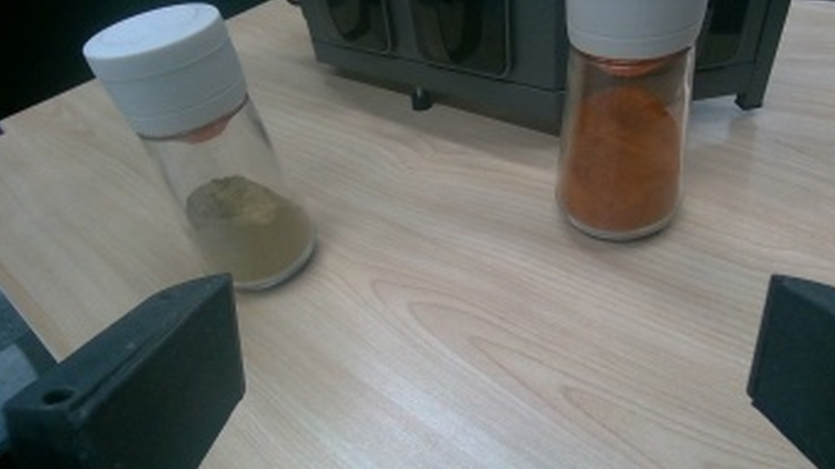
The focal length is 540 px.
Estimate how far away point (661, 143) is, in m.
0.25
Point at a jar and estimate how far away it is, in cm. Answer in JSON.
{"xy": [163, 55], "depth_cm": 21.1}
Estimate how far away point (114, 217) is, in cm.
38.7
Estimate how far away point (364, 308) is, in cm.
28.5
